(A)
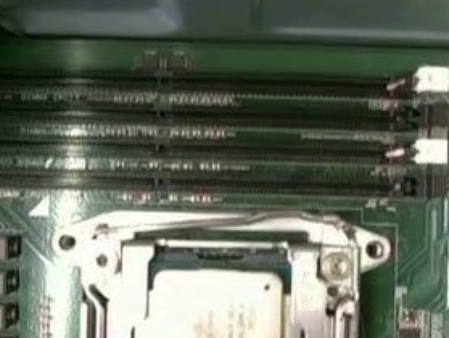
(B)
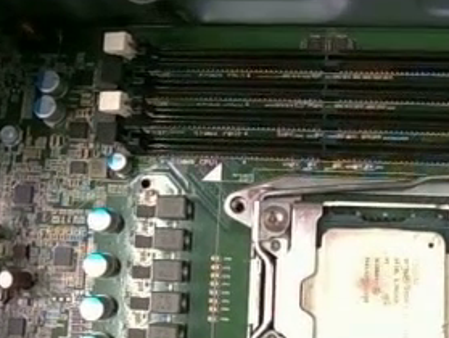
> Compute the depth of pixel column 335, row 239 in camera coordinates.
roughly 0.198 m
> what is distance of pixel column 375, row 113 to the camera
roughly 0.207 m
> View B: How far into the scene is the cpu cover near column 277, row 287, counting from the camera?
roughly 0.200 m
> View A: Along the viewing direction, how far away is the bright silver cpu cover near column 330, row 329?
roughly 0.186 m
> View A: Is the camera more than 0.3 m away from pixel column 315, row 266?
no
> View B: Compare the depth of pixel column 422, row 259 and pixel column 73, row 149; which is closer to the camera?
pixel column 422, row 259
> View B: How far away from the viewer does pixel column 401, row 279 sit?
roughly 0.193 m
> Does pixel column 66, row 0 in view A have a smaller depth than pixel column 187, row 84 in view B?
yes
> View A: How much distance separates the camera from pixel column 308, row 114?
roughly 0.194 m
